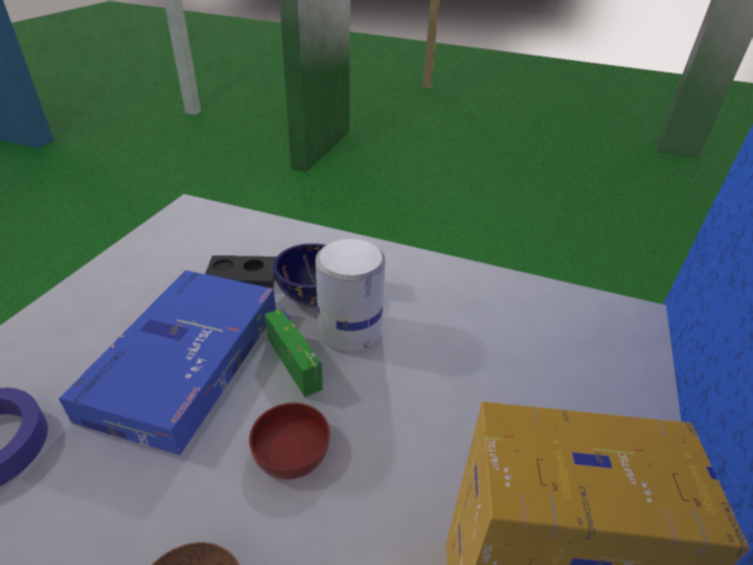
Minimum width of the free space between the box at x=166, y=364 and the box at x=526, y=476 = 25.0 cm
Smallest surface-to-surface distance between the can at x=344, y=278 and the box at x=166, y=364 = 6.0 cm
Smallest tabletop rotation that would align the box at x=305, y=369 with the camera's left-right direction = 58°
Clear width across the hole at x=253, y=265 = 2.7 cm
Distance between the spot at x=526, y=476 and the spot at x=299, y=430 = 27.6 cm
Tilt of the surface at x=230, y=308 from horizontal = 0°
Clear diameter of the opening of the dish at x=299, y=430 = 6.9 cm
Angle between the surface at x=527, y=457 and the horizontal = 0°
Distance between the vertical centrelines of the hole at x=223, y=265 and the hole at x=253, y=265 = 4.0 cm
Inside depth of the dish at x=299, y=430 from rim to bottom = 1.6 cm
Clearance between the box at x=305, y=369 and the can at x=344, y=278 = 3.1 cm
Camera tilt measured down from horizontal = 38°
